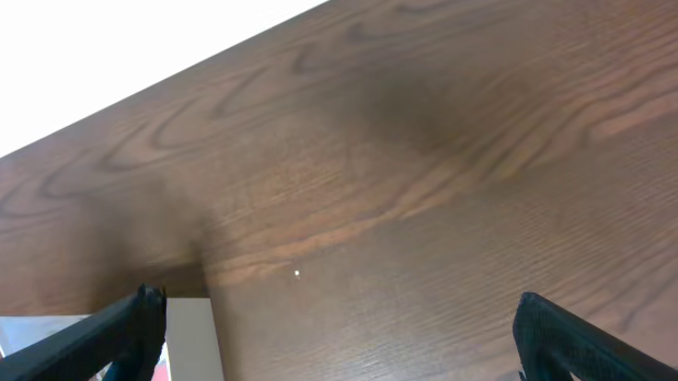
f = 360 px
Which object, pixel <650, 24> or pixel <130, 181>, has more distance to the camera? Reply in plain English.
Given pixel <650, 24> and pixel <130, 181>, the farther one from the lens is pixel <130, 181>.
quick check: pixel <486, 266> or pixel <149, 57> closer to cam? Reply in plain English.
Comparing pixel <486, 266> and pixel <149, 57>, the smaller distance from the camera belongs to pixel <486, 266>.
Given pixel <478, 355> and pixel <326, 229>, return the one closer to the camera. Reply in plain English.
Comparing how far pixel <478, 355> and pixel <326, 229> are from the camera, the nearer is pixel <478, 355>.
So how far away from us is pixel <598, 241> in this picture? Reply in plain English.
The camera depth at pixel <598, 241> is 35.8 cm.
